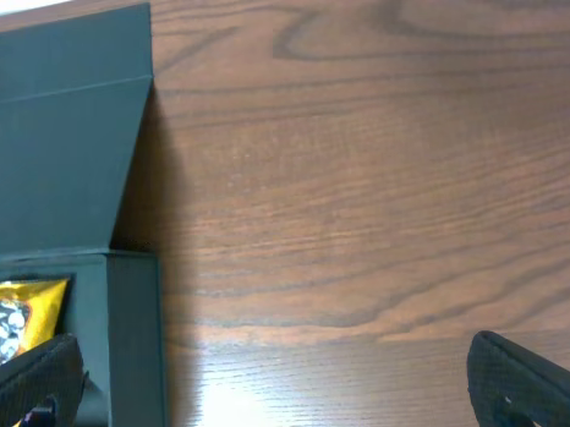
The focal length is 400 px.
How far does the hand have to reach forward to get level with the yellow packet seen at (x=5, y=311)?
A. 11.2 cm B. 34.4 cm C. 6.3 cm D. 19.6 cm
D
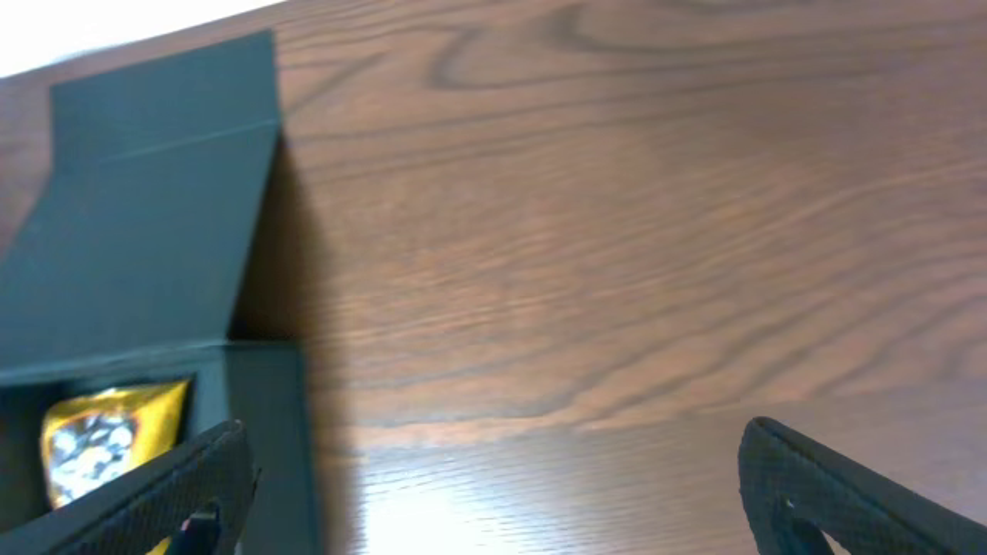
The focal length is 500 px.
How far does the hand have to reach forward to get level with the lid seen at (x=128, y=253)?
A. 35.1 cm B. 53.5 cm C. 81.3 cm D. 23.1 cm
D
